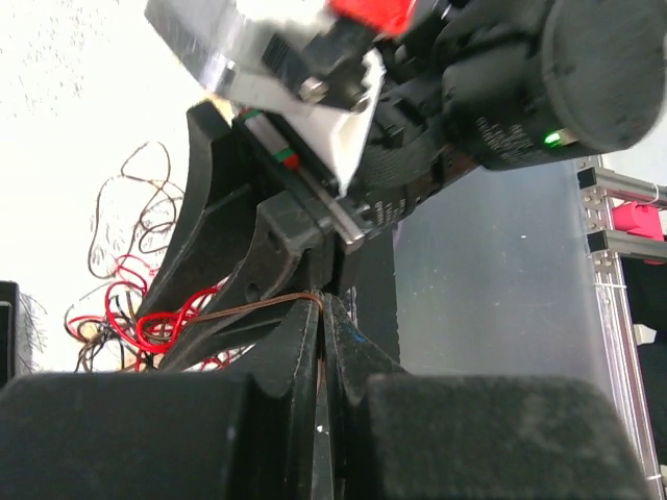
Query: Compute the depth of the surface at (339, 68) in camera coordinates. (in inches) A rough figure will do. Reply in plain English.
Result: The surface at (339, 68) lies at roughly 4 in from the camera.
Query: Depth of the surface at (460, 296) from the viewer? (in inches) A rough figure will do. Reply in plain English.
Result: The surface at (460, 296) has a depth from the camera of 19 in.
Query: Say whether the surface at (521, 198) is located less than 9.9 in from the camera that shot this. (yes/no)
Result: no
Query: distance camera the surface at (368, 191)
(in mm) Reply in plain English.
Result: The surface at (368, 191) is at a depth of 164 mm.
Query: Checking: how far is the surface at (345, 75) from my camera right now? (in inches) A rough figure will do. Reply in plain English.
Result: In this image, the depth of the surface at (345, 75) is roughly 4 in.
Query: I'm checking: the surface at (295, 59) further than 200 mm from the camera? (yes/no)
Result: no
